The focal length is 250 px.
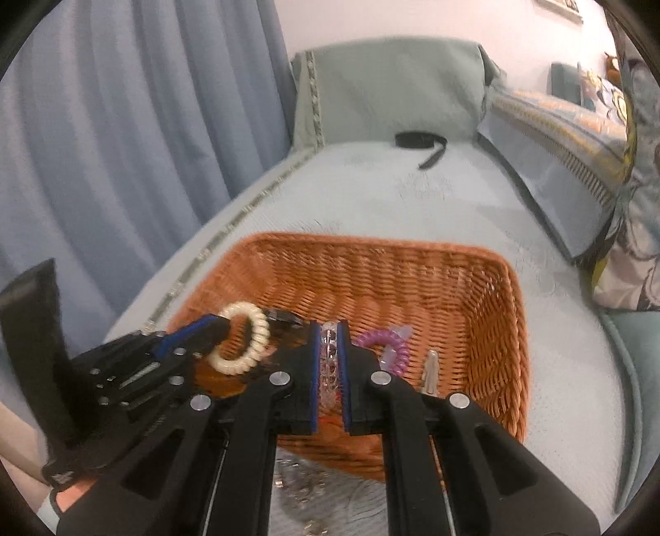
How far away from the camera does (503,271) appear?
17.6 cm

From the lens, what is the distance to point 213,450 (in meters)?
0.05

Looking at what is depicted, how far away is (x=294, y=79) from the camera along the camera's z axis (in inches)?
35.44

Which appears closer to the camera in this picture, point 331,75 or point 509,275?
point 509,275

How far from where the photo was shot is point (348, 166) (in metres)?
0.64

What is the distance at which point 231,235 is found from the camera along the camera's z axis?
0.45m

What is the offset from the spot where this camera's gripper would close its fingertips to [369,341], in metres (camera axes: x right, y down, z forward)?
(0.031, 0.021, 0.062)

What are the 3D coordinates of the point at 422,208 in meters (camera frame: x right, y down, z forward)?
(0.159, -0.100, 0.402)

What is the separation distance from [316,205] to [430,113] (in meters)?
0.66

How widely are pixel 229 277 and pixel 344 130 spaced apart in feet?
2.78

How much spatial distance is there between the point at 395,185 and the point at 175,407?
0.51 m

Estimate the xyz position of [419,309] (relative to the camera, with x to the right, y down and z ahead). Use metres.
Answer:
(0.088, 0.040, 0.232)

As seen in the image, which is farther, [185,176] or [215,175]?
[215,175]

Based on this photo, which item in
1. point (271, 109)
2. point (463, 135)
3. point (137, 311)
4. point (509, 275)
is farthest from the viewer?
point (271, 109)

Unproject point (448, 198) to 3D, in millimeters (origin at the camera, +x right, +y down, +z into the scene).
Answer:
(221, -128, 419)

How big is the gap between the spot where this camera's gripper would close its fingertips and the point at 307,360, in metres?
0.04

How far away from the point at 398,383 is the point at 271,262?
0.793 ft

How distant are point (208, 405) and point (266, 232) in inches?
9.55

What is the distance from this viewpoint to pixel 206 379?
0.599ft

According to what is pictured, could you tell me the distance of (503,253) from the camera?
28.9cm

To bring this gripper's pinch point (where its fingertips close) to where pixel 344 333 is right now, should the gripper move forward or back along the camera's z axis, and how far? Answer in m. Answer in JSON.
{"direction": "back", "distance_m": 0.023}

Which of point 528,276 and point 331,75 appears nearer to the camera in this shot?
point 528,276

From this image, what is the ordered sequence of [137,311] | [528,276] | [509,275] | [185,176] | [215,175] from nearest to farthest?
1. [509,275]
2. [528,276]
3. [137,311]
4. [185,176]
5. [215,175]

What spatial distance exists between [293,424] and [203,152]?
2.371 ft

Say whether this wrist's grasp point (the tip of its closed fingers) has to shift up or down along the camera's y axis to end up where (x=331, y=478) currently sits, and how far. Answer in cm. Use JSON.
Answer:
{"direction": "down", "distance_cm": 11.9}

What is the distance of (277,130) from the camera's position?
93.7cm

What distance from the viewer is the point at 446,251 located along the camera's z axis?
21.0 centimetres
